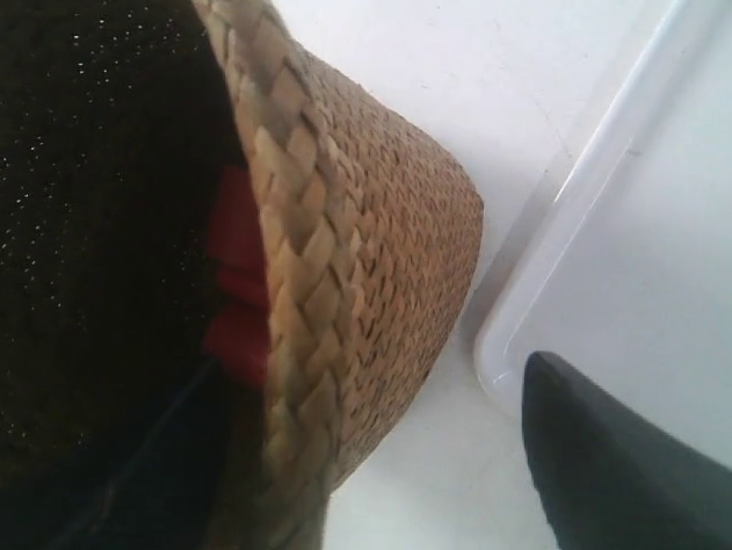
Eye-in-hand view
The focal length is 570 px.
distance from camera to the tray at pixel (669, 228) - 28 cm
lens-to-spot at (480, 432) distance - 32 cm
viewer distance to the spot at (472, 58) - 31 cm
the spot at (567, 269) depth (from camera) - 30 cm
